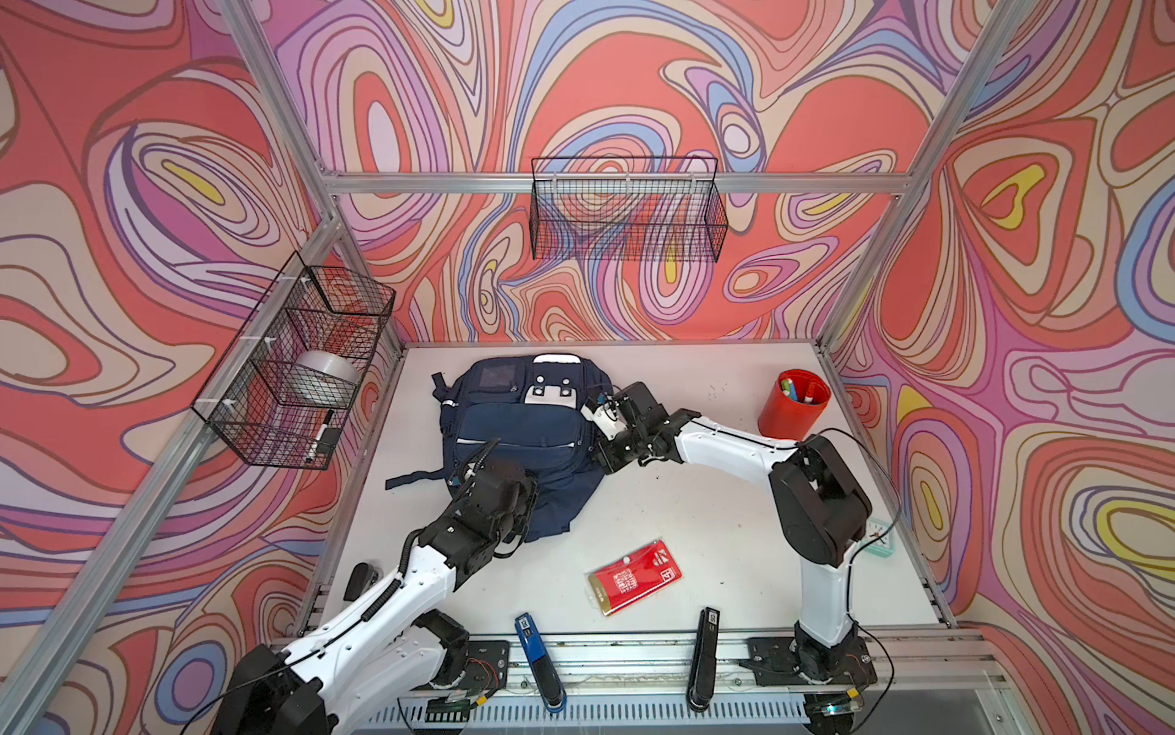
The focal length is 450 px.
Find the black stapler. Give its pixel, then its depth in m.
(708, 631), 0.750 m
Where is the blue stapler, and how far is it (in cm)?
(524, 626), 75.2 cm
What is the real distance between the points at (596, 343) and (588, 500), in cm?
50.9
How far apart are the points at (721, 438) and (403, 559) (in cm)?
43.4
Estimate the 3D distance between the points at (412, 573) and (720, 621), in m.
0.542
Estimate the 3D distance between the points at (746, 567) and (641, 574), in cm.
20.6
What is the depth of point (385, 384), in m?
1.207
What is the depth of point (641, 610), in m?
0.809
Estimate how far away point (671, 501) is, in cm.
94.3
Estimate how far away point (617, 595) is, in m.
0.819
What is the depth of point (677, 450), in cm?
68.8
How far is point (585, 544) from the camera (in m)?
0.883
